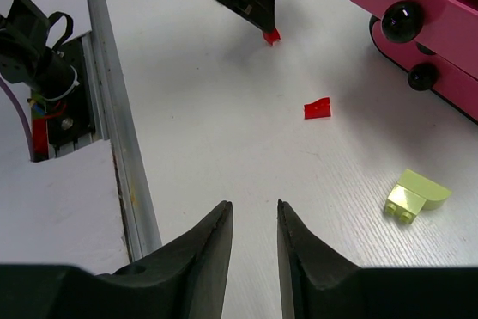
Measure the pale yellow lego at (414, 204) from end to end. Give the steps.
Real size ≈ 4.6 cm
Edge pixels: (404, 222), (428, 180)
Size in pixels = √((428 − 404)² + (222 − 180)²) = 48 px
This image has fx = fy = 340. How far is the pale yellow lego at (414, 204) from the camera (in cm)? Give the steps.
Depth = focal length × real size / size in pixels = 340 × 4.6 / 48 = 32.6 cm
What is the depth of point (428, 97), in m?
0.39
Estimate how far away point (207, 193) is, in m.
0.41
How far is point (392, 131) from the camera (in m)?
0.39
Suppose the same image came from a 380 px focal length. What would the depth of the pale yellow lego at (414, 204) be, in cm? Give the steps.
Depth = focal length × real size / size in pixels = 380 × 4.6 / 48 = 36.4 cm
